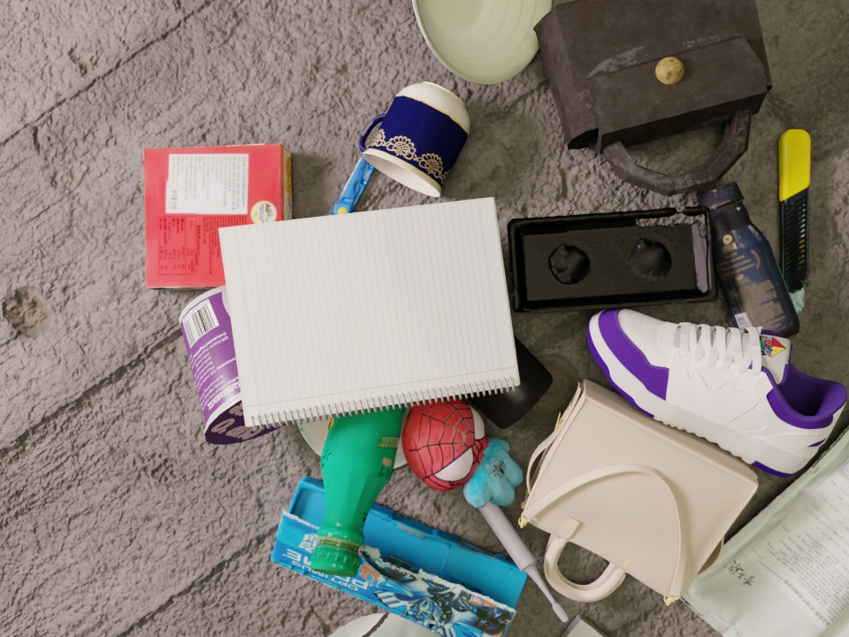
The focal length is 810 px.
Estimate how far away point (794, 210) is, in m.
0.790
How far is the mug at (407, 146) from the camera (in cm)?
80.2
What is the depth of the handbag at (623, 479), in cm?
77.6
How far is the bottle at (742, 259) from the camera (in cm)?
78.4
